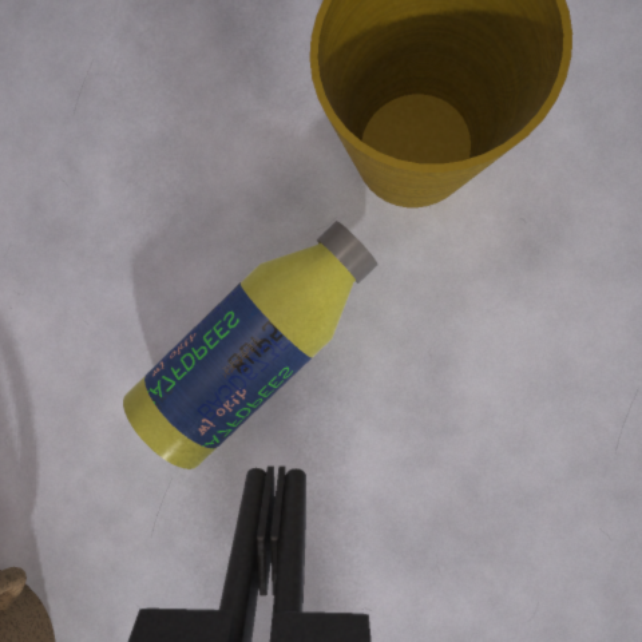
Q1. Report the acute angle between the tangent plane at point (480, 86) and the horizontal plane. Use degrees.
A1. 82

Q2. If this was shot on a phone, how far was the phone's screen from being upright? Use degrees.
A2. 84

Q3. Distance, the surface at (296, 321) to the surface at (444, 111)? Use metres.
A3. 0.141

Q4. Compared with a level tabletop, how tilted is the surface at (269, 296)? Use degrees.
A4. 14

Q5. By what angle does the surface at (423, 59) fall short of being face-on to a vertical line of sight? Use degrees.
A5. 82

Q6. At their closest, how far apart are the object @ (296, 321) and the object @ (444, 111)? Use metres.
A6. 0.024

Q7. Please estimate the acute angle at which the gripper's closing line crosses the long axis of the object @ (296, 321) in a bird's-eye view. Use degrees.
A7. 44

